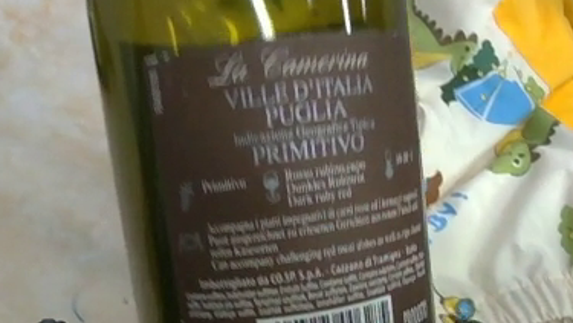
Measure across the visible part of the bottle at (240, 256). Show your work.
Real size ≈ 6.4 cm
Opposite edges: (130, 267), (425, 239)
Size in the image = √((425 - 130)² + (267 - 239)²) = 296 px
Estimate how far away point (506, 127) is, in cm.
44.8
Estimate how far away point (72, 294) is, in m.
0.380
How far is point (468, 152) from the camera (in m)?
0.438
